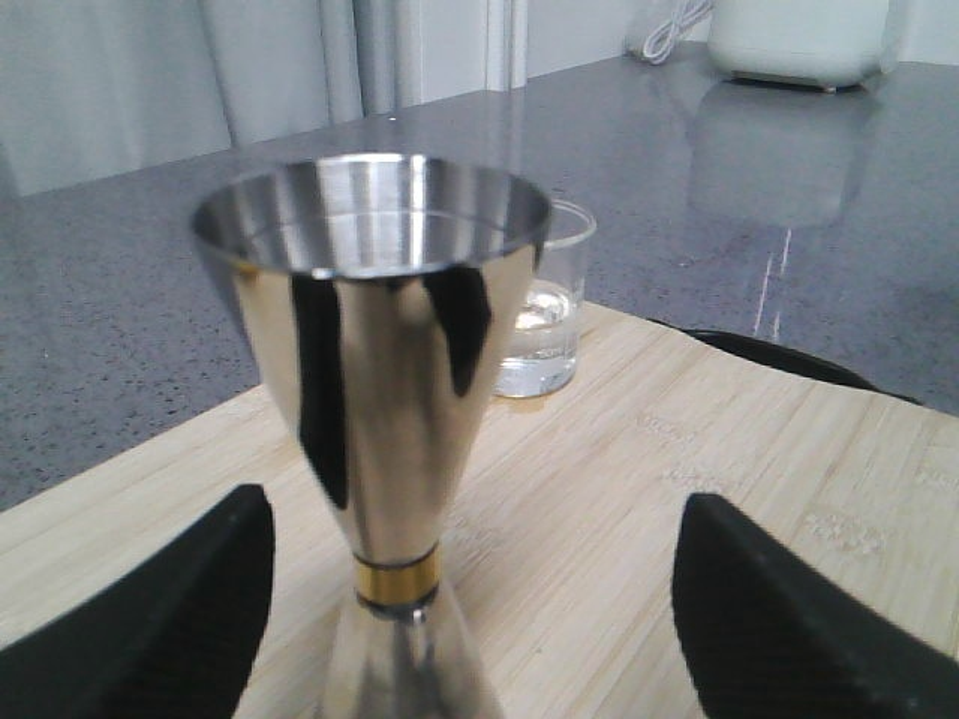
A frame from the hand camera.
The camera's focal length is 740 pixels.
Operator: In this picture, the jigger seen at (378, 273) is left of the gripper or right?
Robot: Left
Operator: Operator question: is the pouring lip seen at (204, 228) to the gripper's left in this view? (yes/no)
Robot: Yes
